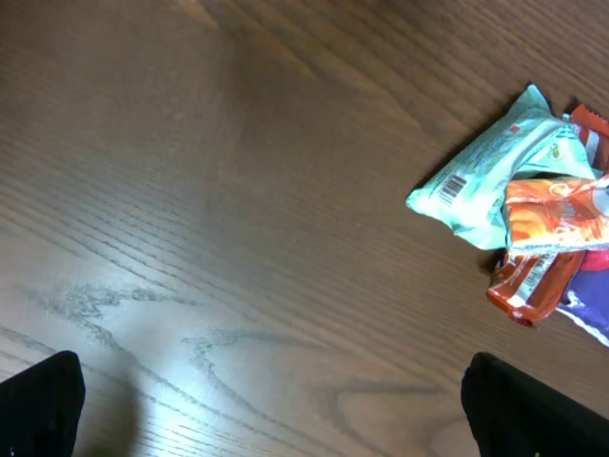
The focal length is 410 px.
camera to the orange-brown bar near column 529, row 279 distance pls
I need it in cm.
31.7 cm
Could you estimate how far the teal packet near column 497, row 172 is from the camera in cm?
28.6 cm
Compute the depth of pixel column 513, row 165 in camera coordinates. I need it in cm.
28.6 cm
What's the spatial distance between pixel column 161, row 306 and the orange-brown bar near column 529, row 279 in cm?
27.3 cm
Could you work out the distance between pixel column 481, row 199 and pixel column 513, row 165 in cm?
3.0 cm
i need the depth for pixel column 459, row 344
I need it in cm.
35.5 cm
